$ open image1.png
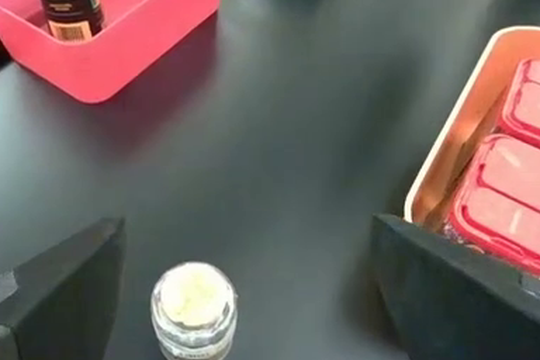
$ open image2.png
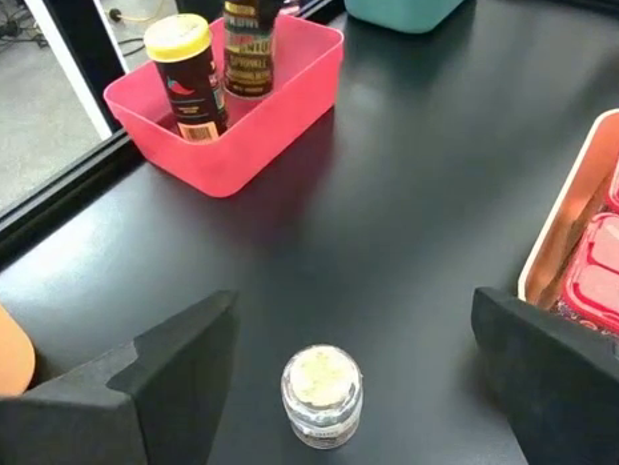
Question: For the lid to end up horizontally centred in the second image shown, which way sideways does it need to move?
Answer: right

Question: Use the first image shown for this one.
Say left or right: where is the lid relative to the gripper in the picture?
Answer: right

